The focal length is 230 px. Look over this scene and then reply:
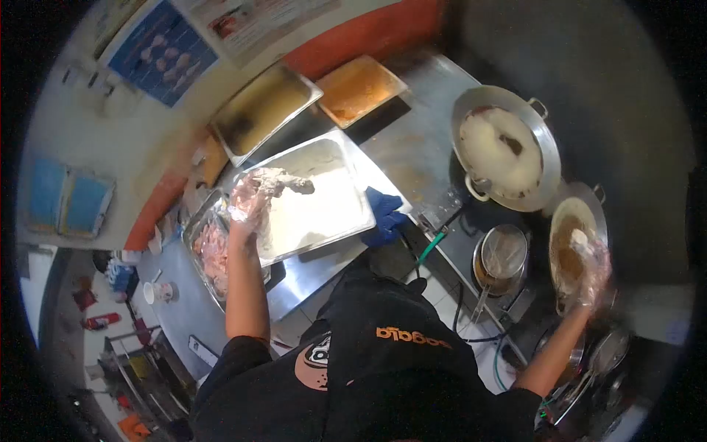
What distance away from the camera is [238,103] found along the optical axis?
631 millimetres

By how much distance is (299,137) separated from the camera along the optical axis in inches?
25.23

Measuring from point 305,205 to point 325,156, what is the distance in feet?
0.507

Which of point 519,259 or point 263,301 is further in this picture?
point 519,259

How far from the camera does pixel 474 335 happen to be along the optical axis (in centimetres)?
126.6

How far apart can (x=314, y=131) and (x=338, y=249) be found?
1.221 feet

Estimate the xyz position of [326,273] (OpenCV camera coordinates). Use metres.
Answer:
(-0.101, 0.151, 0.658)

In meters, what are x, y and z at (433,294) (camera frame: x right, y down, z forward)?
(0.488, 0.478, 1.391)

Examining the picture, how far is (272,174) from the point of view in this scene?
324 mm

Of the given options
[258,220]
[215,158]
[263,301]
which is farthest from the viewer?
[215,158]

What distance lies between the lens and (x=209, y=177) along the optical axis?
0.676 metres

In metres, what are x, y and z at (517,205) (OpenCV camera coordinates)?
(0.533, -0.056, 0.631)

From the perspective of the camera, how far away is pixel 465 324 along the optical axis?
1.338 m

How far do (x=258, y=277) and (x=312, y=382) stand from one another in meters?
0.258

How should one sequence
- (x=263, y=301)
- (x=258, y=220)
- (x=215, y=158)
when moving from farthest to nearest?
(x=215, y=158) > (x=263, y=301) > (x=258, y=220)

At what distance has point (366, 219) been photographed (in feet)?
1.704

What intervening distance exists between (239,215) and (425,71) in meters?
1.057

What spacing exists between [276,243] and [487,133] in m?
0.796

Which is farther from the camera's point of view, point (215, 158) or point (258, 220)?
point (215, 158)

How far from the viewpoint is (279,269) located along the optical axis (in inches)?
25.71

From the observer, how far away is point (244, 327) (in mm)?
354

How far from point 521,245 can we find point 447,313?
2.785 feet
